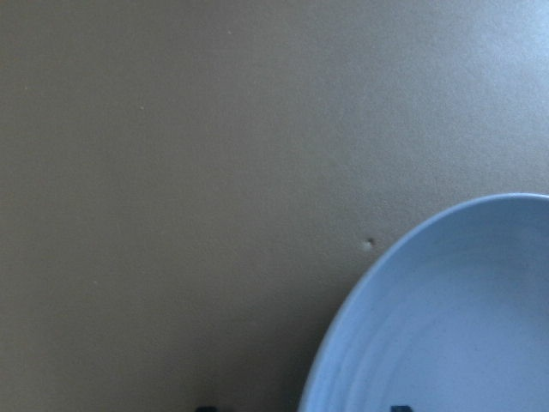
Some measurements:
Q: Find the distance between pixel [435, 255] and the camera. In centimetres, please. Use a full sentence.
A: Seen from the camera, pixel [435, 255] lies at a depth of 17.6 cm.
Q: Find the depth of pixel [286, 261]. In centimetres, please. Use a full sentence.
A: Looking through the camera, pixel [286, 261] is about 17.0 cm away.
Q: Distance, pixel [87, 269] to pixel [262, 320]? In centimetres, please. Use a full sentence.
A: The actual distance between pixel [87, 269] and pixel [262, 320] is close to 7.0 cm.
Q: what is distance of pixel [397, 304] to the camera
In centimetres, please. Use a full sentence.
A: The photo places pixel [397, 304] at a depth of 17.2 cm.
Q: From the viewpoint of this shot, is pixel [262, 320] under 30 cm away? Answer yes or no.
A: yes
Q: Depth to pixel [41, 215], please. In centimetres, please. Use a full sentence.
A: The depth of pixel [41, 215] is 14.8 cm.
